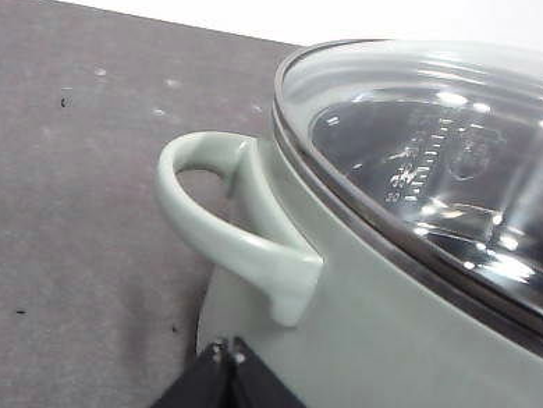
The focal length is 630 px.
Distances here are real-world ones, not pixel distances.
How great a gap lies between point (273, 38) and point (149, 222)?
1.570ft

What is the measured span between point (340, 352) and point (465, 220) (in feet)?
0.620

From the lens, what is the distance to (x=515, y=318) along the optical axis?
0.472 feet

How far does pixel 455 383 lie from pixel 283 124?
9.0 cm

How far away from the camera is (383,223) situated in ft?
0.517

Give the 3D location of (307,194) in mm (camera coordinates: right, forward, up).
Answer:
(10, 177, 3)

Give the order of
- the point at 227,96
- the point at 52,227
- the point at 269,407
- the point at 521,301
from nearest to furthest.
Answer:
1. the point at 269,407
2. the point at 521,301
3. the point at 52,227
4. the point at 227,96

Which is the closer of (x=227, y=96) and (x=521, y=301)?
(x=521, y=301)

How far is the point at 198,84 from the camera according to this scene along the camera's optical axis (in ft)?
1.984

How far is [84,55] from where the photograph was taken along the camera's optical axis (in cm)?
59.6

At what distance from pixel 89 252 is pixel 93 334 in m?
0.065

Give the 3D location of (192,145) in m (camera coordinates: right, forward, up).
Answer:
(-0.026, 0.212, 0.020)

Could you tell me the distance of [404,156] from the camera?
308 millimetres

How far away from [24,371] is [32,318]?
3.4 cm

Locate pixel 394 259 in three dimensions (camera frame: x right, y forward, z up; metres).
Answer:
(0.030, 0.156, -0.014)

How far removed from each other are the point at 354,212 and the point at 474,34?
2.573 feet

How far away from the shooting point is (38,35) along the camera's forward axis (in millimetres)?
608

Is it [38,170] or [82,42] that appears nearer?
[38,170]

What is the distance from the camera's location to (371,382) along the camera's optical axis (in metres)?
0.168

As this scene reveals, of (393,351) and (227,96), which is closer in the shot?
(393,351)

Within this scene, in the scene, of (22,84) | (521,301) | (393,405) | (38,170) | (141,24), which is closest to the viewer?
(521,301)

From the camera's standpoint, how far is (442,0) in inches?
32.80

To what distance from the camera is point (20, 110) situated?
1.537 ft
